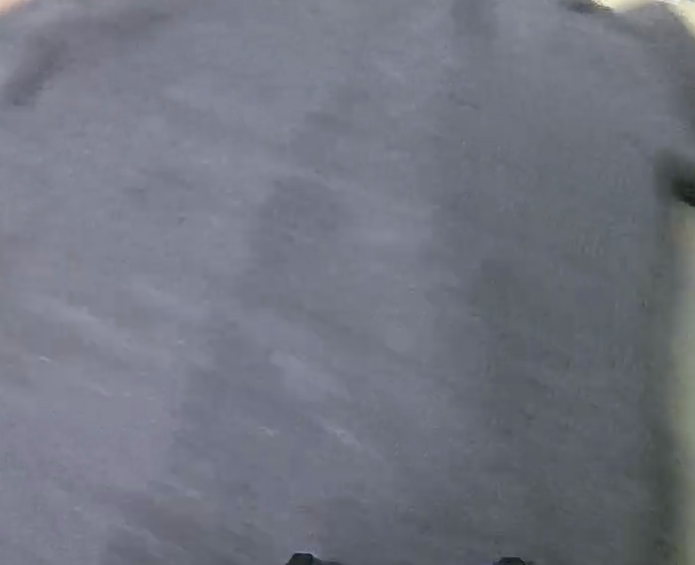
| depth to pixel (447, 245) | 22.2 cm |
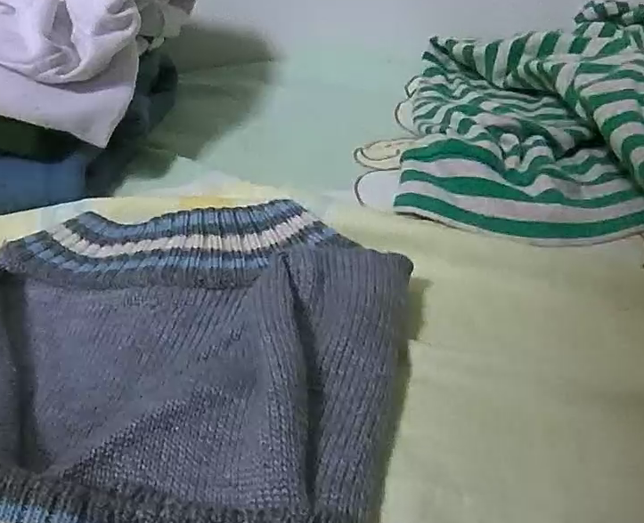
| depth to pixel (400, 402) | 22.2 cm |
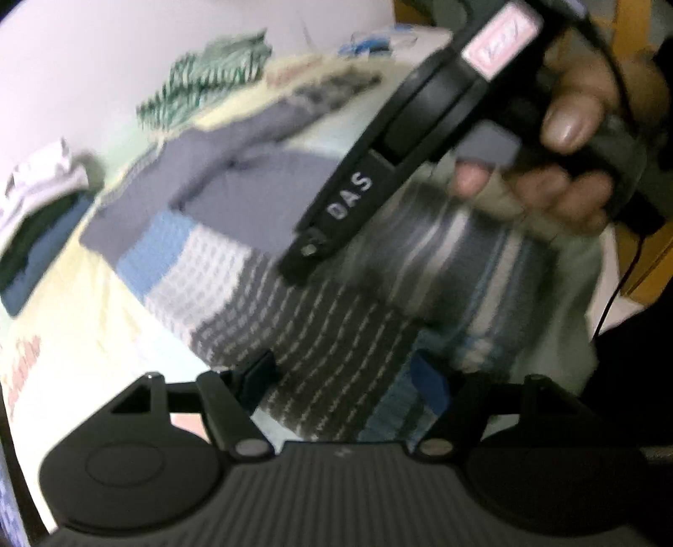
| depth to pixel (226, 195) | 24.5 cm |
